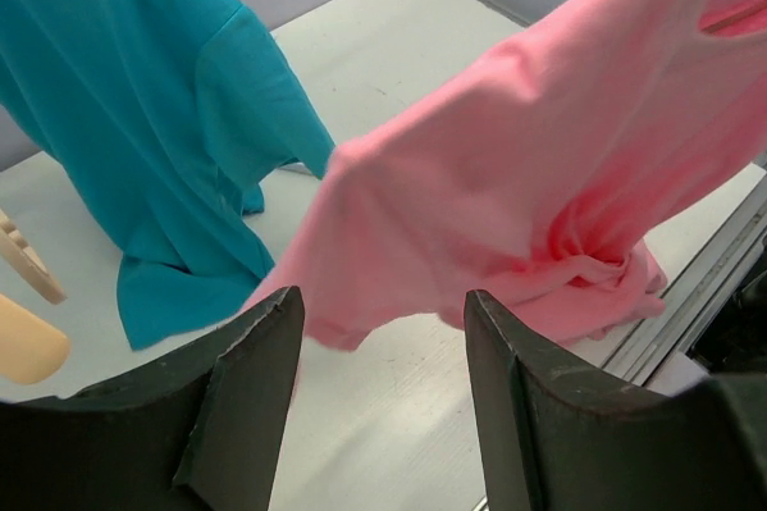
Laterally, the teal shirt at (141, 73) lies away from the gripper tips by 18 cm to the left.
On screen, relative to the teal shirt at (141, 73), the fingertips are lower.
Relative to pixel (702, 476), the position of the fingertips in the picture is higher.
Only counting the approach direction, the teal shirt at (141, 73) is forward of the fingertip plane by 23 cm.
